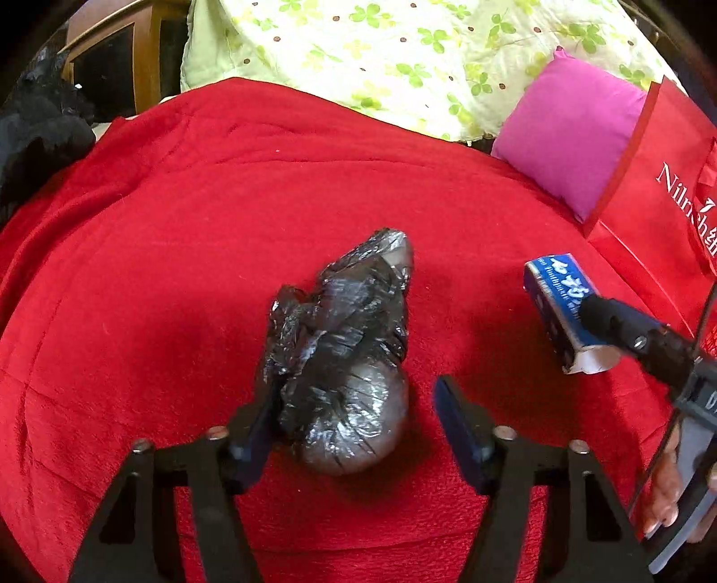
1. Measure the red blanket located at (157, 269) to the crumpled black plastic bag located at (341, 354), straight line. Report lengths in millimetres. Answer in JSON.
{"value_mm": 164}
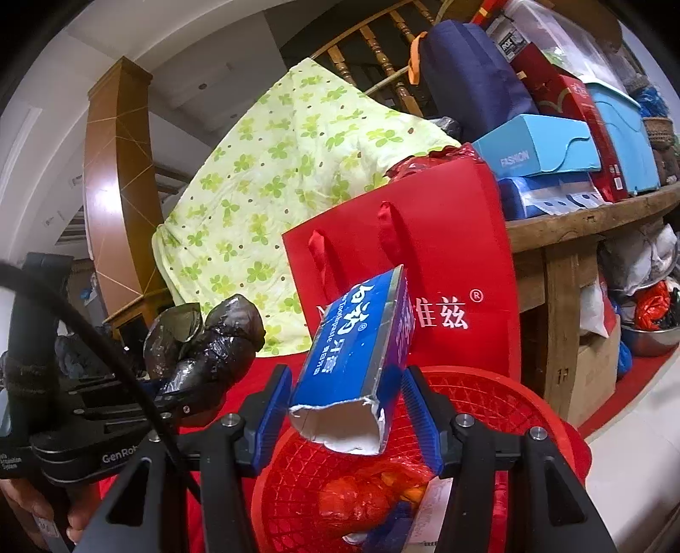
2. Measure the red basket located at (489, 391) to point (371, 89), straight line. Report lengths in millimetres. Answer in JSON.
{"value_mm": 1390}
